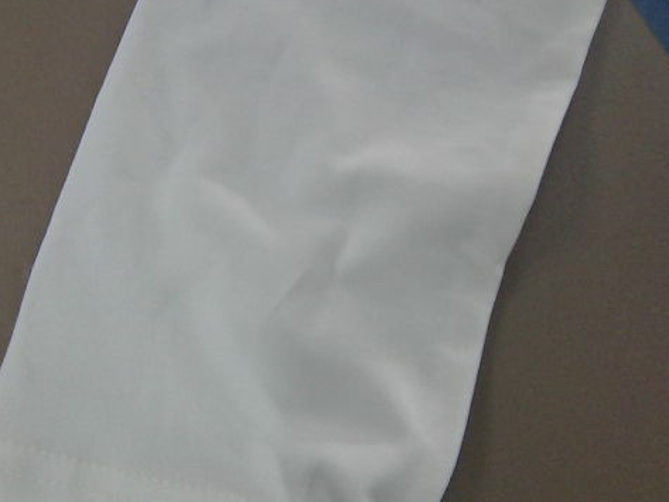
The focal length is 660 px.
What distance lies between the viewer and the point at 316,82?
0.617 feet

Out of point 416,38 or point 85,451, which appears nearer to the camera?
point 85,451

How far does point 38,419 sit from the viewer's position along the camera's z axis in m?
0.170

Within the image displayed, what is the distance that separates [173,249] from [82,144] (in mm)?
42

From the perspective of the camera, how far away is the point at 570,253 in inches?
6.99

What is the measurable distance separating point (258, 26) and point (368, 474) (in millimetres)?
128

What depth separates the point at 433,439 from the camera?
0.166 metres

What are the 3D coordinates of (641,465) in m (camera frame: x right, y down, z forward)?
(0.076, 0.053, 0.167)

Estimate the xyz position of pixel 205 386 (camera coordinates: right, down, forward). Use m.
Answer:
(-0.033, 0.035, 0.171)

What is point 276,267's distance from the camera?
0.580 ft

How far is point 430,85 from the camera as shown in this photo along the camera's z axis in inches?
7.38

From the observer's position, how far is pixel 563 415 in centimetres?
16.9

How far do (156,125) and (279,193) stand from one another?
4.1 centimetres

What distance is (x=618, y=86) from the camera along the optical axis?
0.612ft

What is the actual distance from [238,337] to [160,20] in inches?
3.83

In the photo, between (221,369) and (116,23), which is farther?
(116,23)

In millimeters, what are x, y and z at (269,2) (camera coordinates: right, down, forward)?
(-19, -75, 193)

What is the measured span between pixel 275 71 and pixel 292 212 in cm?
4.3

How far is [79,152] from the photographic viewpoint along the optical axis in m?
0.185

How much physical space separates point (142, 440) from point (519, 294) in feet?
0.344
